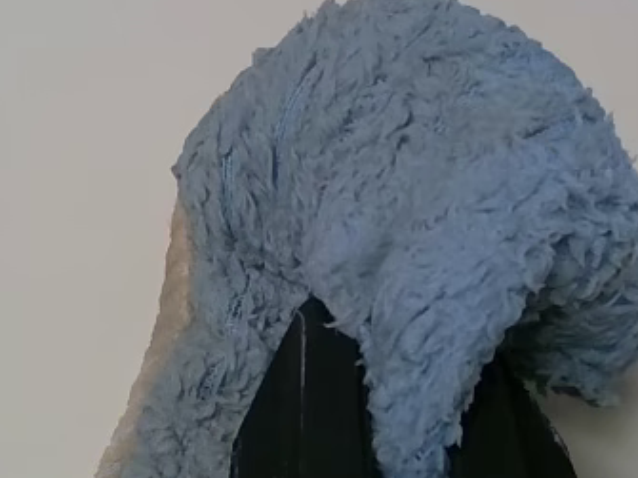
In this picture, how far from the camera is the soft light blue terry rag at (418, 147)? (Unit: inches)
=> About 4.2 in from the camera.
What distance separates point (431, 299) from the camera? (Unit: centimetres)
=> 9.0 cm.
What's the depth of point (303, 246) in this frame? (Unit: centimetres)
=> I'd estimate 11.2 cm.
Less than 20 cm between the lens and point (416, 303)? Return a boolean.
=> true
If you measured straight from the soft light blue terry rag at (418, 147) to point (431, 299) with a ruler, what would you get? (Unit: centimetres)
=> 2.5 cm
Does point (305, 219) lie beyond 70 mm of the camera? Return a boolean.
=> true
